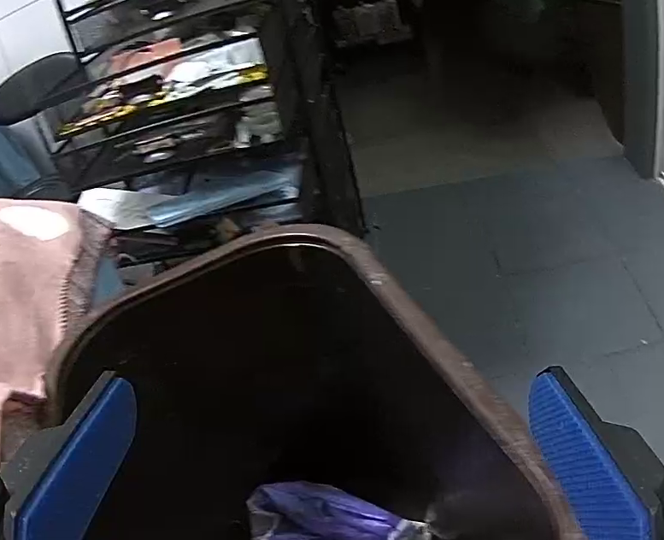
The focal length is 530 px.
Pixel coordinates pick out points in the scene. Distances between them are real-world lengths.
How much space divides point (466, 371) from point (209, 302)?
0.623 ft

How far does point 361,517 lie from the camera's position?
40.3 cm

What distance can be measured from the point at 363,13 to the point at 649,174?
2.113 metres

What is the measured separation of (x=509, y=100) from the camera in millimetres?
1986

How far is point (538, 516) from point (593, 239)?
1.244 meters

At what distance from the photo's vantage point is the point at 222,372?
14.89 inches

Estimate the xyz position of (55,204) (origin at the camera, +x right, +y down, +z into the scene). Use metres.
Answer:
(-0.285, -0.064, 0.487)

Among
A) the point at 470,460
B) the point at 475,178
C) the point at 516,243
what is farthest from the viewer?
the point at 475,178

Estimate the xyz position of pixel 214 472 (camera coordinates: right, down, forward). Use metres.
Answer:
(-0.100, 0.174, 0.421)

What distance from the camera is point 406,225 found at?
4.845 feet

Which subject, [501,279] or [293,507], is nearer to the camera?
[293,507]

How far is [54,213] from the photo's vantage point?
0.463 meters

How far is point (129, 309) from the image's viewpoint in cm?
32.4

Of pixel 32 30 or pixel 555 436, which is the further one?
pixel 32 30

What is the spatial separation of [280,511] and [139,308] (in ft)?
0.795

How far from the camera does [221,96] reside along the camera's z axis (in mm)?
615

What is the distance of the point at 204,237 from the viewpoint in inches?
29.34

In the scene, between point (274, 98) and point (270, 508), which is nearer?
point (270, 508)

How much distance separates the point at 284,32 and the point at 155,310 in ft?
1.647

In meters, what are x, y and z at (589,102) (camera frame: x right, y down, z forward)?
(1.021, -0.651, 1.837)

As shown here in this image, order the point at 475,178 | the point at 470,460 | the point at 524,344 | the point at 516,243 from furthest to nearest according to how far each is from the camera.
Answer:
the point at 475,178
the point at 516,243
the point at 524,344
the point at 470,460

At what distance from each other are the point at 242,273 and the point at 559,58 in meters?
2.385

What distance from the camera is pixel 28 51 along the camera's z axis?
3.891 ft
